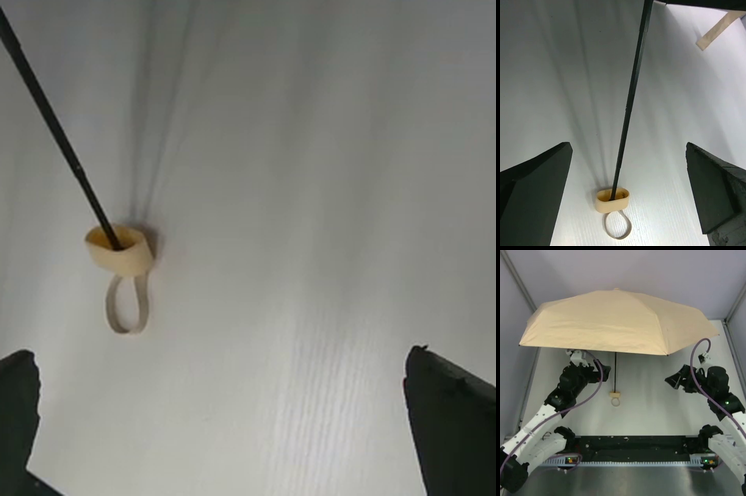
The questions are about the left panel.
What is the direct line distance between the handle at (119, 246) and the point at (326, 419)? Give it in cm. 19.6
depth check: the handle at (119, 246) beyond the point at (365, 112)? Yes
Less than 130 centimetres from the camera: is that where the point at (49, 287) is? Yes
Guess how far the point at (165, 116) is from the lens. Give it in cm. 45.2
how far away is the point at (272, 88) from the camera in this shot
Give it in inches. 15.4
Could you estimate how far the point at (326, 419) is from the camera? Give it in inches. 13.2
